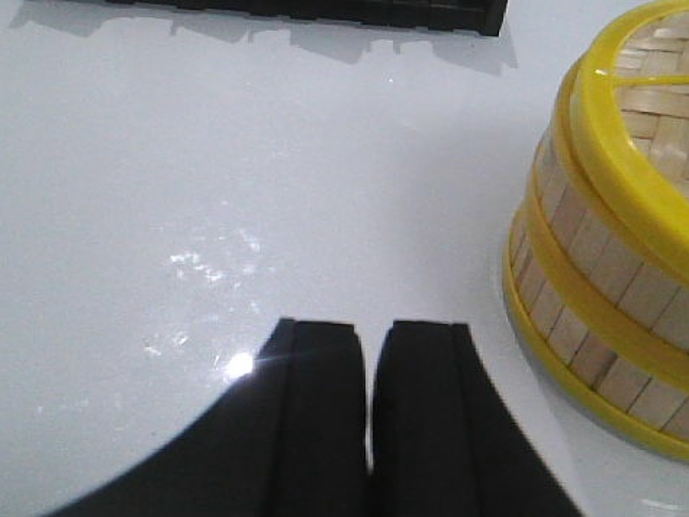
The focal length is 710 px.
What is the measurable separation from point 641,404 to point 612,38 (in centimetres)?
18.4

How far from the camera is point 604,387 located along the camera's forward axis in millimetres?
368

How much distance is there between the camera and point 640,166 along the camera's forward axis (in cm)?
29.6

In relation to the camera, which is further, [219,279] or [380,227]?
[380,227]

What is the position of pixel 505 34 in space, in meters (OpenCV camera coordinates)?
(0.142, -0.198, 0.613)

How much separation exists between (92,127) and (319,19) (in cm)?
21.9

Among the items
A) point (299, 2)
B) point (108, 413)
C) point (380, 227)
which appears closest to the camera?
point (108, 413)

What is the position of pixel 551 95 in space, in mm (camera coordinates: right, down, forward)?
(168, -132, 563)

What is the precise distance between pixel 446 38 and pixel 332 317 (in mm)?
307

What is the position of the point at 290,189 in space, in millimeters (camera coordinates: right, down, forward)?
(-36, -46, 476)

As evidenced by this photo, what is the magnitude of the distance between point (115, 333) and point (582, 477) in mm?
256

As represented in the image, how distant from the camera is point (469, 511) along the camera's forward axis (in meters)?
0.076

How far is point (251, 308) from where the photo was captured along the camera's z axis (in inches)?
16.28

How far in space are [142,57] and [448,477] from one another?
53.2 centimetres

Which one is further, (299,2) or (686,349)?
(299,2)

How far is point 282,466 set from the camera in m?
0.082

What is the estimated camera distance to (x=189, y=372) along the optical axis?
15.16 inches

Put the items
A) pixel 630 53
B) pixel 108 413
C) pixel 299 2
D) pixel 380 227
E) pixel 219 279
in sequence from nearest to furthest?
1. pixel 630 53
2. pixel 108 413
3. pixel 219 279
4. pixel 380 227
5. pixel 299 2

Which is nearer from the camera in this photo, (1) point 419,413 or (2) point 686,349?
(1) point 419,413

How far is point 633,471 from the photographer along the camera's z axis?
36.8cm

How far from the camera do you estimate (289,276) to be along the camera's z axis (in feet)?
1.410

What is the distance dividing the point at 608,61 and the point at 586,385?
16.7 cm

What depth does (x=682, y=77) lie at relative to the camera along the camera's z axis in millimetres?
321
